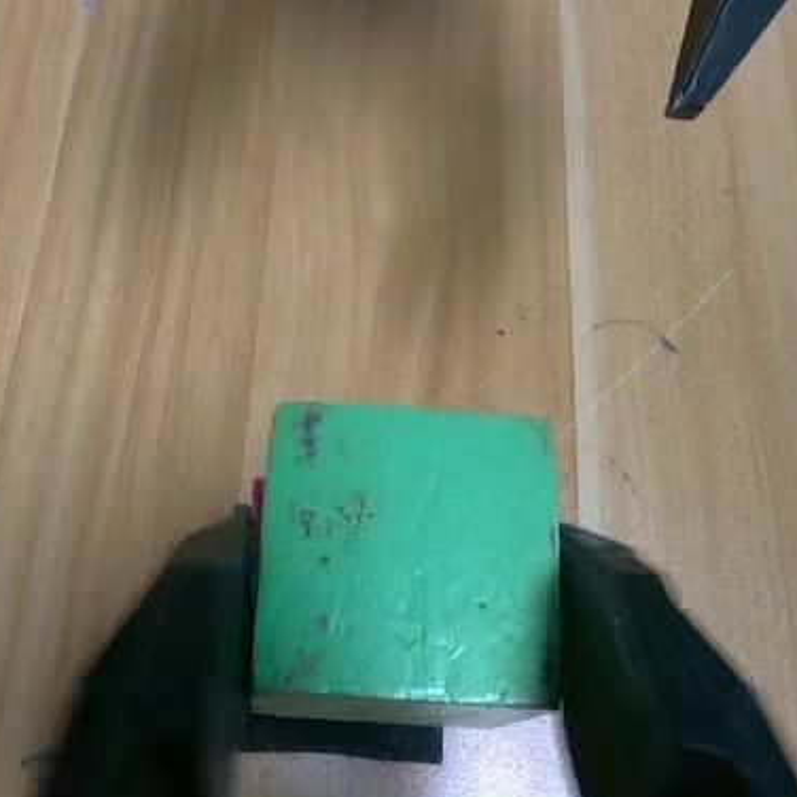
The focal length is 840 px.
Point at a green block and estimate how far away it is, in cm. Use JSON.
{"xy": [412, 522], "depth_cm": 10.5}
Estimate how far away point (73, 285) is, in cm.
20.7
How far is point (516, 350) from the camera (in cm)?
21.0
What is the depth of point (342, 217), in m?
0.220
